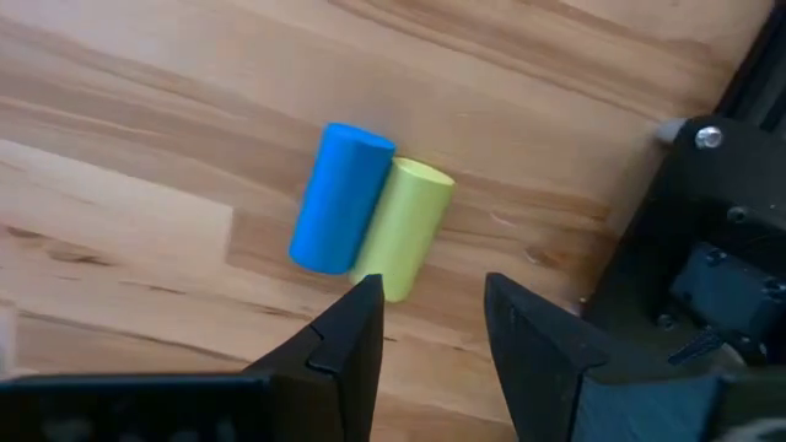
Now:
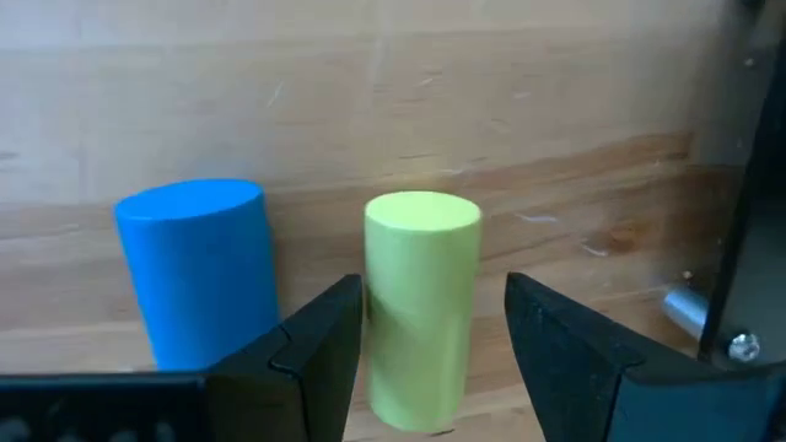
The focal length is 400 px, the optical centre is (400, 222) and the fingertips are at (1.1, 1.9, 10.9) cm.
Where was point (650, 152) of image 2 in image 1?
[583, 209]
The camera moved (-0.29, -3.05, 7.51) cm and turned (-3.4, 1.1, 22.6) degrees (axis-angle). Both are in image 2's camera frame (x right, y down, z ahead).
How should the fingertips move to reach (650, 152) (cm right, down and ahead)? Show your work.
Match in image 1: (583, 209)
Lens distortion: small
Corrected for the turn = (583, 209) rotated by (3.4, -1.1, -22.6) degrees = (552, 118)
Shift in x = 552 - 650 = -98 px
Pixels from centre = 552 - 400 = 152 px
Depth = (focal length * move right - pixels from centre * move ahead) / shift = (400 * (-0.29) - 152 * 7.51) / (-98) = (-116 - 1141.52) / (-98) = -1257.52 / (-98) = 12.8 cm
Right of the camera = (x - centre x) * depth / focal length = (650 - 400) * 12.8 / 400 = 8.0 cm
Down from the camera = (y - centre y) * depth / focal length = (152 - 222) * 12.8 / 400 = -2.2 cm
From the fingertips = (right, down, depth) - fingertips = (8.0, -2.2, 12.8) - (1.1, 1.9, 10.9) = (6.9, -4.1, 1.9) cm
If I closed now, would that point be between the fingertips? no
